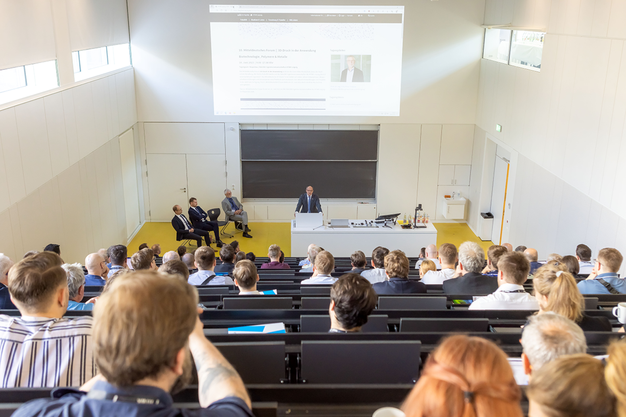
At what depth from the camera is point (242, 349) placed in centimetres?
232

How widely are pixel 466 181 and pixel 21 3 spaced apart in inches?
381

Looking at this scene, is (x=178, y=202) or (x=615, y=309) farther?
(x=178, y=202)

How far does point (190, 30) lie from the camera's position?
10.9 metres

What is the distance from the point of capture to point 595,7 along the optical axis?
6570mm

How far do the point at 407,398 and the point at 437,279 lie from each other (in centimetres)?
442

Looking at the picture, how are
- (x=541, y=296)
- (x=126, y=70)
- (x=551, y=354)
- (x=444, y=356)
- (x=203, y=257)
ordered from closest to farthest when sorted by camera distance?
(x=444, y=356) < (x=551, y=354) < (x=541, y=296) < (x=203, y=257) < (x=126, y=70)

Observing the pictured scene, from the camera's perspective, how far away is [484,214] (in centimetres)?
1103

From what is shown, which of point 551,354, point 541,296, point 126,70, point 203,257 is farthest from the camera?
point 126,70

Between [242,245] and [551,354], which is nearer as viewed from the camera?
[551,354]

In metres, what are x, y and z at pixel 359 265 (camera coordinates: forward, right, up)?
(5.97, 0.58, -0.71)

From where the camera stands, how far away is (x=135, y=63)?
1109 cm

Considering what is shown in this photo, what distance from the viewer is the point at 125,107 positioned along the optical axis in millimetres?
10586

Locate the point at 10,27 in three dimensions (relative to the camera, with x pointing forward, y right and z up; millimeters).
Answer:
(6129, -3855, 2314)

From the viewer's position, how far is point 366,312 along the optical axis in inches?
108

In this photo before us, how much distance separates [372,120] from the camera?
1146cm

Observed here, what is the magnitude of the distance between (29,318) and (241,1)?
984 centimetres

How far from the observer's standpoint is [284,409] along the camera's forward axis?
6.21ft

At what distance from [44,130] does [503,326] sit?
6.63 m

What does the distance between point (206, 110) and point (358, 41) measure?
388 centimetres

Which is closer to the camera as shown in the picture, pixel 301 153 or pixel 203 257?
pixel 203 257

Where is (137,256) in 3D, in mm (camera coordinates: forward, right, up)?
(5152, -1885, -510)

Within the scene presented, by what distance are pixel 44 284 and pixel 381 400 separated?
5.01 feet
